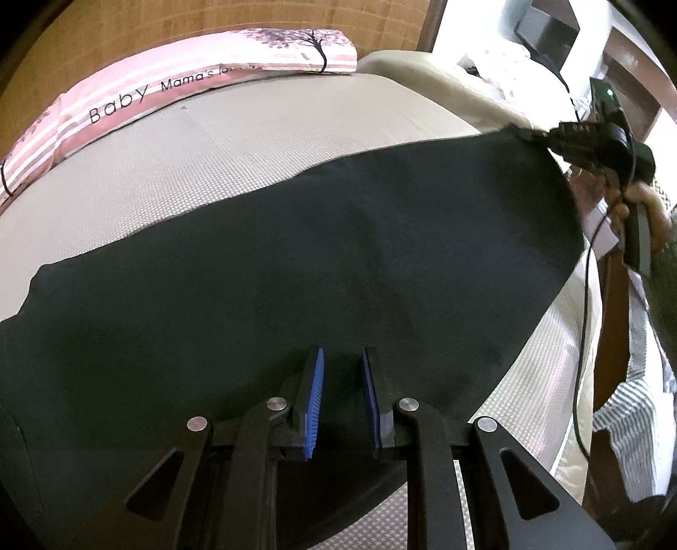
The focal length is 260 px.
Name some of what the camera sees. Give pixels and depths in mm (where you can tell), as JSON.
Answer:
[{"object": "beige bed", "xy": [253, 126], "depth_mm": 240}, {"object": "pink striped pillow", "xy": [126, 101]}, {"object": "pants", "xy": [295, 270], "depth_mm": 148}]

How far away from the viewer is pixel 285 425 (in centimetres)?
6.8

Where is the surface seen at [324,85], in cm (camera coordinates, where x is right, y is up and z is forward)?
(-2.5, 34.1, 34.6)

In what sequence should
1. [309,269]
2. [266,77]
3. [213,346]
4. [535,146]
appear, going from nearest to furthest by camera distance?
[213,346]
[309,269]
[535,146]
[266,77]

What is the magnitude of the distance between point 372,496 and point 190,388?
10.7 cm

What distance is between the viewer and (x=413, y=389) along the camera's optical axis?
0.420ft

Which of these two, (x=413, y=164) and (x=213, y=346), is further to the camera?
(x=413, y=164)

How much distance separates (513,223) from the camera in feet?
0.689

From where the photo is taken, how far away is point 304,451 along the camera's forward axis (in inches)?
2.37

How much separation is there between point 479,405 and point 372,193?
170 millimetres

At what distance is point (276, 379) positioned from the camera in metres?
0.120

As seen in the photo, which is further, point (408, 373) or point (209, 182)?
point (209, 182)

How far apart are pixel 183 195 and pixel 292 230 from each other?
104 millimetres

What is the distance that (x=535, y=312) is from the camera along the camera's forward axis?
168 mm

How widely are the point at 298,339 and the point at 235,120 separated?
269 millimetres

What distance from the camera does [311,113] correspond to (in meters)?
0.276

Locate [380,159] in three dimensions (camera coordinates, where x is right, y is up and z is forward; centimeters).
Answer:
(3.9, 11.9, 22.3)

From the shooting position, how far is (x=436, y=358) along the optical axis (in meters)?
0.139
